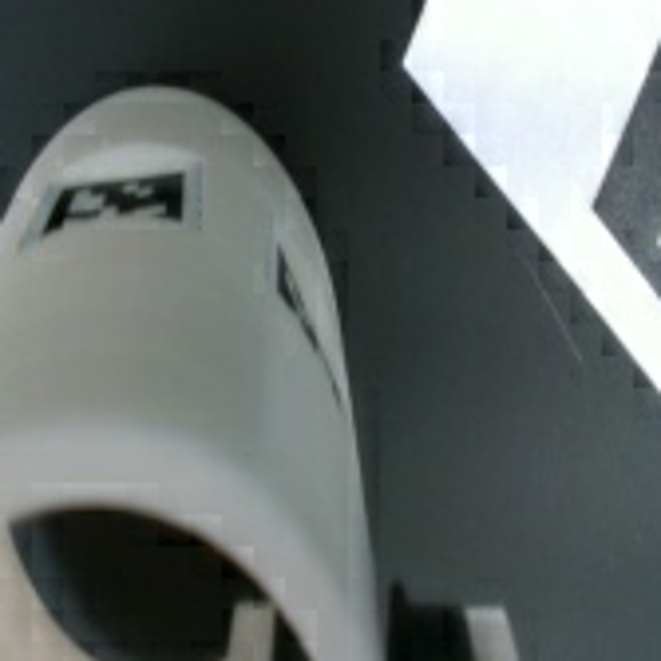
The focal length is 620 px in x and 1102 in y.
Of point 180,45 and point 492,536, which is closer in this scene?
point 180,45

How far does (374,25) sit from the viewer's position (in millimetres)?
151

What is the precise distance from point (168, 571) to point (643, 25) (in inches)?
5.62

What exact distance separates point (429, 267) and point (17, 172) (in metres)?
0.10

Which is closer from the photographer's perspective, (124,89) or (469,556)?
(124,89)

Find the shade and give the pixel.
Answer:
[152,358]

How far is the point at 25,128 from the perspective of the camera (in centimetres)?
14.6

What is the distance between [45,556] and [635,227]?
0.16 metres

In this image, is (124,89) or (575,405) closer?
(124,89)

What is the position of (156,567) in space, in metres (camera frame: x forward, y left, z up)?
(0.161, 0.045, -0.034)

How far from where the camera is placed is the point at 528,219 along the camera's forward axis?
16.0 centimetres

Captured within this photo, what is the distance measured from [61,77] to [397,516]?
10.3 centimetres

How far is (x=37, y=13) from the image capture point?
144 millimetres

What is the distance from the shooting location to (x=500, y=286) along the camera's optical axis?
162 mm

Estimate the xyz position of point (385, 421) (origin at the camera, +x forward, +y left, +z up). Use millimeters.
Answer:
(163, -14, -13)

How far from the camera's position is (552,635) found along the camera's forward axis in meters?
0.17

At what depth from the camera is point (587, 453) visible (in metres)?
0.17

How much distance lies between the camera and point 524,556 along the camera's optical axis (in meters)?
0.17
